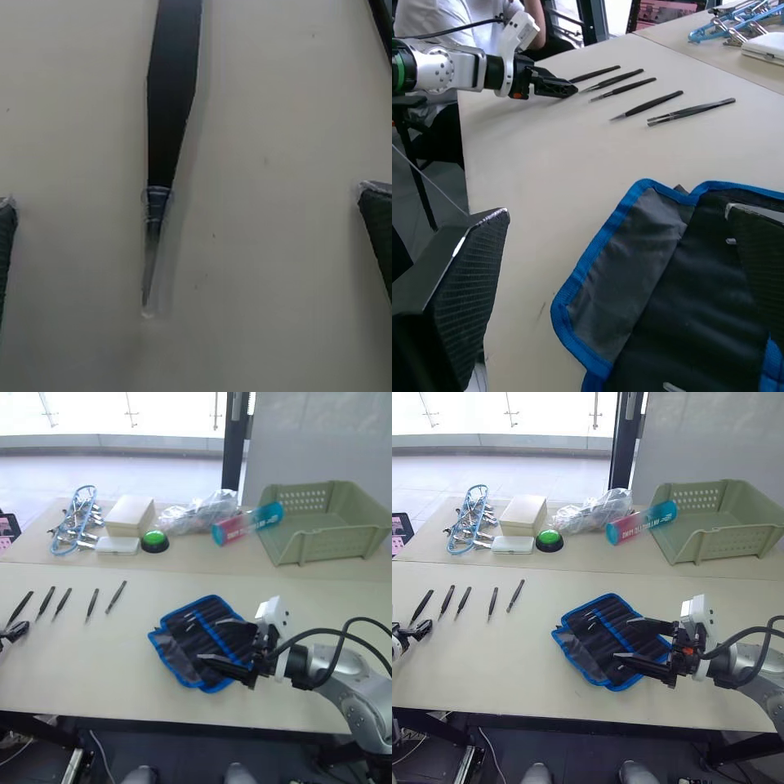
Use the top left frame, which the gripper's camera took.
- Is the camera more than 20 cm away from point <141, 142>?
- no
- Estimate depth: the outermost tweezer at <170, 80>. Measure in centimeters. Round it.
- The camera is 11 cm from the outermost tweezer at <170, 80>.
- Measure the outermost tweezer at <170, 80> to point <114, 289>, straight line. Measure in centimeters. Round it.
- Roughly 5 cm.
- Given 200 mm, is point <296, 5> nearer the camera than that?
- yes
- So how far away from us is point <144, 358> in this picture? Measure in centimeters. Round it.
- Point <144, 358> sits about 9 cm away.
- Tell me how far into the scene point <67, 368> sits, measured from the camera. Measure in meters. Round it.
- It's 0.09 m away.
